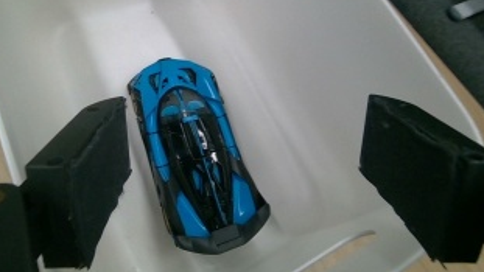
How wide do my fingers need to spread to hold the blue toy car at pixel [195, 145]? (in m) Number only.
0.058
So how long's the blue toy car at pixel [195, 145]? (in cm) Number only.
13.6
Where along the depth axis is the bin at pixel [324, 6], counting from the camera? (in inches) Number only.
8.8
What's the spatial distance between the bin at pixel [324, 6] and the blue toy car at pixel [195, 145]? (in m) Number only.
0.124
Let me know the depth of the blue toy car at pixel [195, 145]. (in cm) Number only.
21.8
